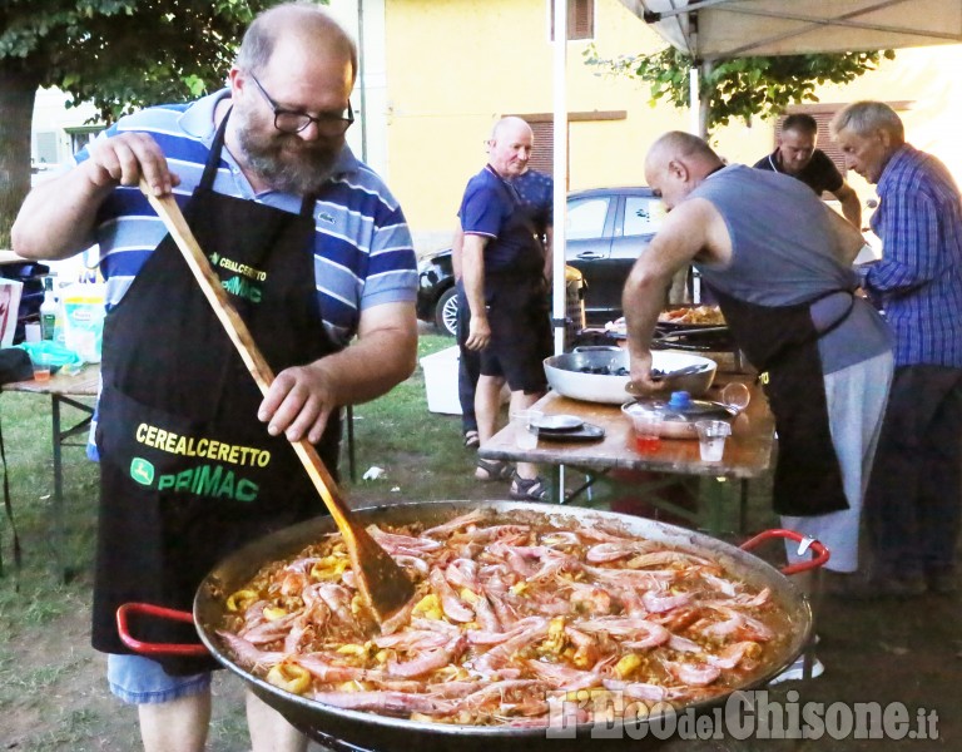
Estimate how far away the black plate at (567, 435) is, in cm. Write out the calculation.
Endpoints: (538, 432), (604, 432)
Physical span ~ 19.7 cm
Span in the image = 604 - 538 = 66 px
Focal length ~ 970 px
Distance from the camera = focal length * physical span / span in the image = 970 * 19.7 / 66 = 289.5 cm
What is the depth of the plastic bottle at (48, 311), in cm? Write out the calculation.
Endpoints: (52, 275), (46, 340)
Physical span ~ 30.0 cm
Span in the image = sqrt((52 - 46)**2 + (340 - 275)**2) = 65 px
Distance from the camera = focal length * physical span / span in the image = 970 * 30.0 / 65 = 447.7 cm
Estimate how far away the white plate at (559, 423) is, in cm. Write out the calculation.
Endpoints: (533, 423), (584, 423)
Physical span ~ 15.6 cm
Span in the image = 584 - 533 = 51 px
Distance from the camera = focal length * physical span / span in the image = 970 * 15.6 / 51 = 296.7 cm
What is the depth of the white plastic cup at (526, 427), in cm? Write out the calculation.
Endpoints: (526, 409), (526, 450)
Physical span ~ 12.3 cm
Span in the image = 450 - 409 = 41 px
Distance from the camera = focal length * physical span / span in the image = 970 * 12.3 / 41 = 291.0 cm
